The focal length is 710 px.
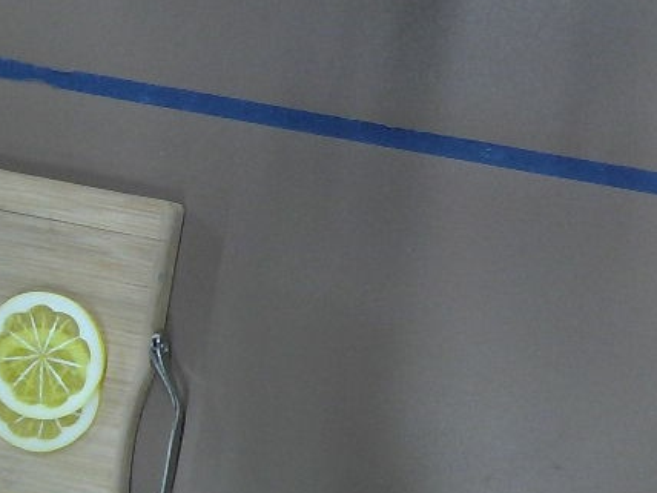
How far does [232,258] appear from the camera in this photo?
34.8cm

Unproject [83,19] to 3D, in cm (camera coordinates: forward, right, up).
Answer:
(35.9, -11.9, 11.0)

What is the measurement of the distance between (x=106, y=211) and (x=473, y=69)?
0.184m

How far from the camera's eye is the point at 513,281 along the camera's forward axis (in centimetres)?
32.9

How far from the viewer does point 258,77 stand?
34.6 cm

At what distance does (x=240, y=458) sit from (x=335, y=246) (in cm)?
11.4

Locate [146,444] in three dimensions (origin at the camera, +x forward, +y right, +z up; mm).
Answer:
(353, -90, -98)

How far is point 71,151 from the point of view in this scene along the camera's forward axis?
14.15 inches

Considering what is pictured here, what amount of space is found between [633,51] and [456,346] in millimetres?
158

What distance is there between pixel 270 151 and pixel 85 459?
0.172m

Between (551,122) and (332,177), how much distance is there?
0.346 feet

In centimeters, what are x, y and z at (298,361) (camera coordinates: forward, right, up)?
(34.4, -1.4, -5.6)

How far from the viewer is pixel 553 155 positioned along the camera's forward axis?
326 millimetres

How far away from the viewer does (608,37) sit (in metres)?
0.322

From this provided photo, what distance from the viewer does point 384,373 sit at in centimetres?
33.8

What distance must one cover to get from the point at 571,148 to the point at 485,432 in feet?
0.457

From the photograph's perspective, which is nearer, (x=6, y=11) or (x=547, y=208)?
(x=547, y=208)

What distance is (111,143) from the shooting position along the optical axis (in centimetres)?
35.7

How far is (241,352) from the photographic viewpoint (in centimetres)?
34.7

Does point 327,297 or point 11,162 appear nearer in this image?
point 327,297

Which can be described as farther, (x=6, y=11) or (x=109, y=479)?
(x=6, y=11)
